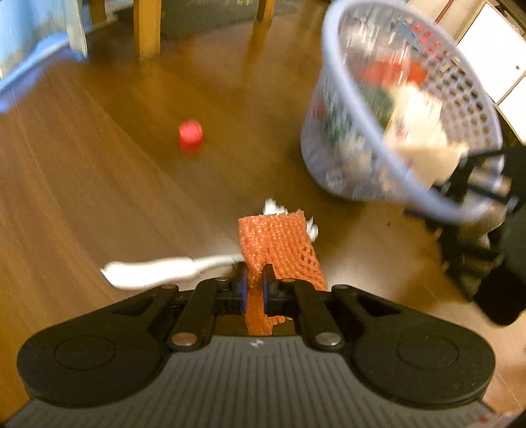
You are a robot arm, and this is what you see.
the red cap breadth	31 mm
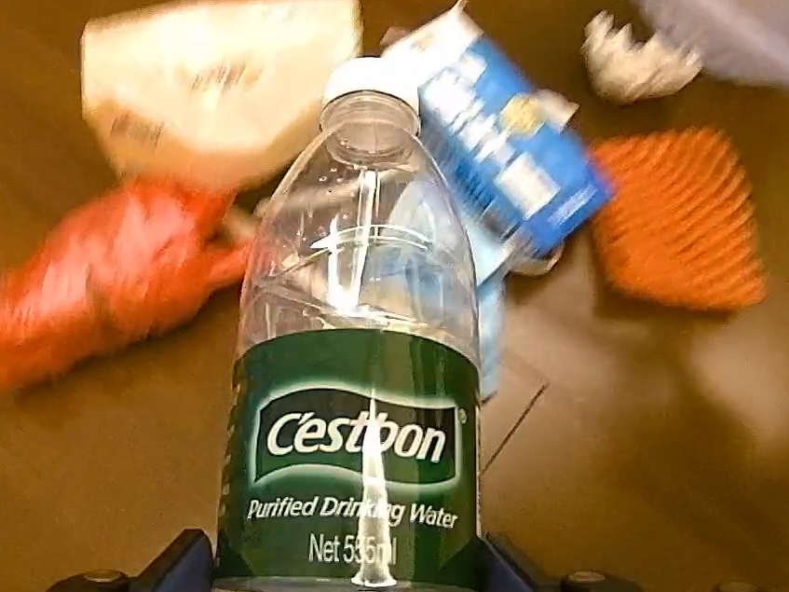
the green label breadth	49 mm
